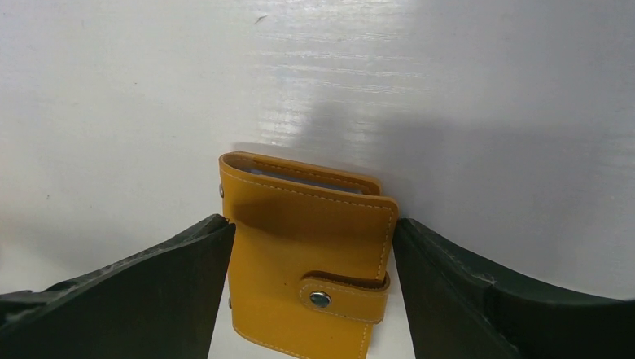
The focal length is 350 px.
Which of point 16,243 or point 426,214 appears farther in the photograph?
point 16,243

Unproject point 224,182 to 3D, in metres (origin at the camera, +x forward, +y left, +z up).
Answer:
(0.152, 0.040, -0.001)

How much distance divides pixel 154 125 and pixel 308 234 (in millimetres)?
94

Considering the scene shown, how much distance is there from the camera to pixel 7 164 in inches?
8.83

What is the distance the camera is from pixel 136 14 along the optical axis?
0.148 meters

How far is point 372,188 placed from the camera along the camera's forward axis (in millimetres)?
144

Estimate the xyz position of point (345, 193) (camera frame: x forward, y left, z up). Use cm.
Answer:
(13.7, -1.1, -0.5)

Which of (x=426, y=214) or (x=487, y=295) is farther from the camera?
(x=426, y=214)

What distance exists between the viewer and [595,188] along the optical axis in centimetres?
12.1

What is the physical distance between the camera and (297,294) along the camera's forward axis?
16.1 centimetres

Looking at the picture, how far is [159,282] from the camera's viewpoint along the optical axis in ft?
0.272

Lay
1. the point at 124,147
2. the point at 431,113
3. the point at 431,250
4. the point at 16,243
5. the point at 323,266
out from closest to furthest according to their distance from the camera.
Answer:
the point at 431,250, the point at 431,113, the point at 323,266, the point at 124,147, the point at 16,243

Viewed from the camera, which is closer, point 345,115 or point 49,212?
point 345,115

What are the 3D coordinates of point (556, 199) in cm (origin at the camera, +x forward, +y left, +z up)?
(12.6, -8.7, -0.7)

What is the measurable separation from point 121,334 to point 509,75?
5.05 inches

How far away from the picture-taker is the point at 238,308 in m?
0.183

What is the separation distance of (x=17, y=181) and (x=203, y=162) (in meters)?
0.154

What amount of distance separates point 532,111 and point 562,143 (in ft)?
0.050

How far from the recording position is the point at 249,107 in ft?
0.493

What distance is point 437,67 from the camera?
0.395 ft

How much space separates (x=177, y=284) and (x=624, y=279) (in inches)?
6.23

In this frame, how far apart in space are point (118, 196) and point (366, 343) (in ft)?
0.523

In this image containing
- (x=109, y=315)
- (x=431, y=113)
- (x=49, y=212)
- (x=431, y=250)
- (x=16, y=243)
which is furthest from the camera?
(x=16, y=243)
